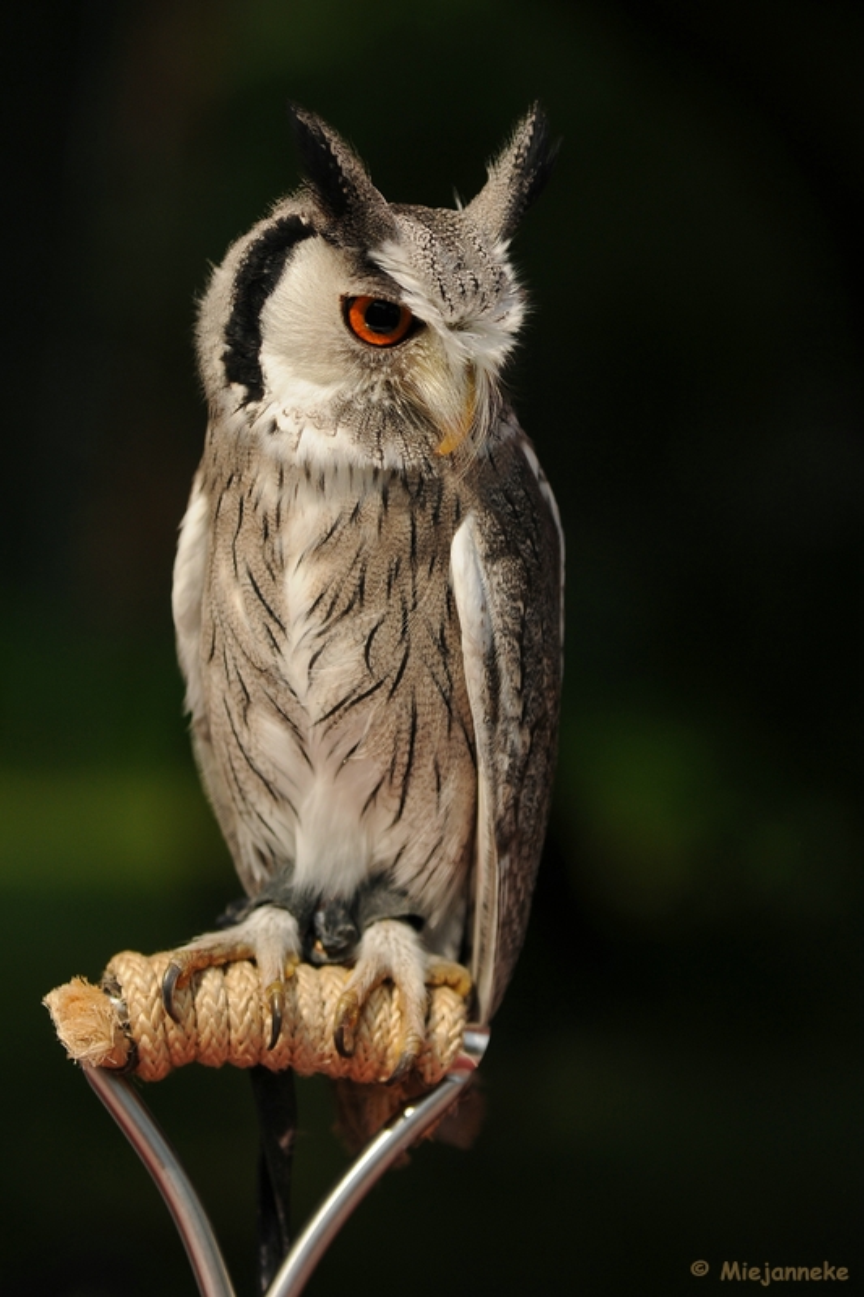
The distance between the camera and the owl seen at (x=375, y=594) comes out to 36 cm.
The segment joining the owl seen at (x=375, y=594) and the coiled rope seen at (x=242, y=1022) has a length of 11 cm.
Going straight from pixel (x=835, y=5) to pixel (x=334, y=937) covers 32 cm.
Looking at pixel (x=835, y=5) and pixel (x=354, y=505), what sits nearer the lens is pixel (x=354, y=505).
